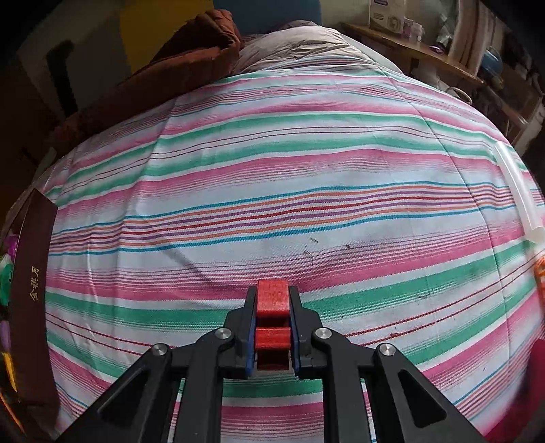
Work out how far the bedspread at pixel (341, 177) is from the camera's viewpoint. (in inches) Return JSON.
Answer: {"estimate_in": 6.0}
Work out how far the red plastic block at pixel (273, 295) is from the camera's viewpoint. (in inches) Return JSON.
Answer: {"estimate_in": 3.9}
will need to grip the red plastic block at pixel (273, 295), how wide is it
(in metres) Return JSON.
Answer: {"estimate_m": 0.015}
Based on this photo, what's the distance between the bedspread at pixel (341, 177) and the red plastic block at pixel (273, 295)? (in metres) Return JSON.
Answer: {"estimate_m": 0.106}
